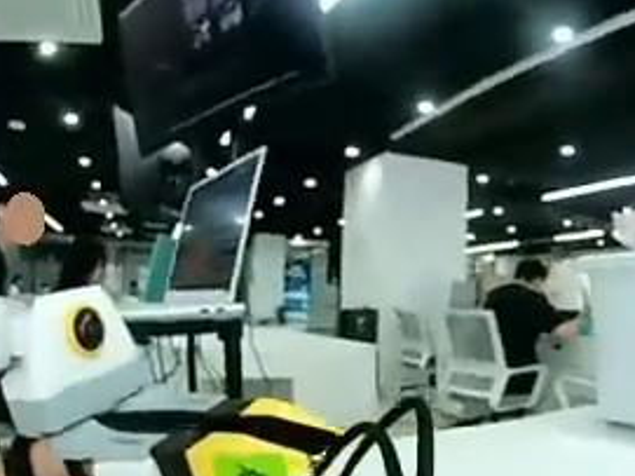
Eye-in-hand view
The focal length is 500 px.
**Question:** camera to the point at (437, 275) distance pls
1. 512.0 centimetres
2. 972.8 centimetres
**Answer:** 1

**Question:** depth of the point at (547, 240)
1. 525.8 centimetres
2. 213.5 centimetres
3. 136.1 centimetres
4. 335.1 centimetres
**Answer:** 1

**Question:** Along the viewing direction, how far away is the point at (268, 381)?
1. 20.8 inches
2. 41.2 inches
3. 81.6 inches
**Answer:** 3

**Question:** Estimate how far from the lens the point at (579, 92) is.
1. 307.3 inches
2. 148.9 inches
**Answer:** 2

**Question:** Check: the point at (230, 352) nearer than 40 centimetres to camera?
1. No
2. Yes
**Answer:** 1

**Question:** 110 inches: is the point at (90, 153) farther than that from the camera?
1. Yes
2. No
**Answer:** 1

